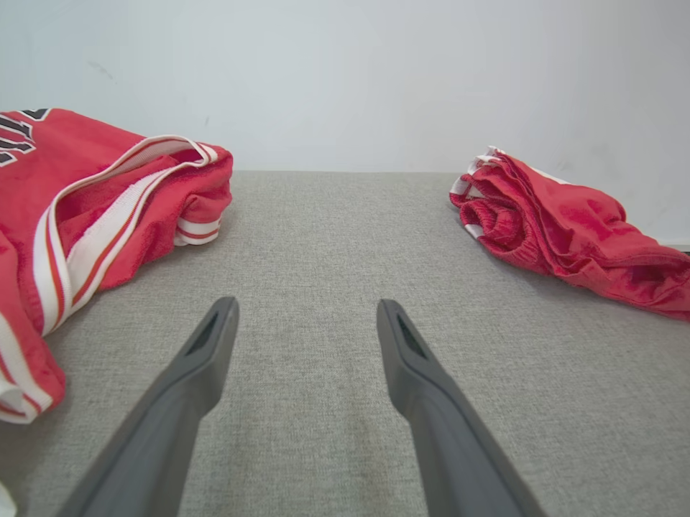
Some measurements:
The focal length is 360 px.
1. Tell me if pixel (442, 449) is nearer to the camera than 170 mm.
Yes
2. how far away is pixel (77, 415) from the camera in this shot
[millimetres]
Roughly 142 mm
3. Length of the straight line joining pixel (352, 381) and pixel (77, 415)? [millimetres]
Roughly 126 mm
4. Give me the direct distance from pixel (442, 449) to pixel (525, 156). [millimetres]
Roughly 793 mm
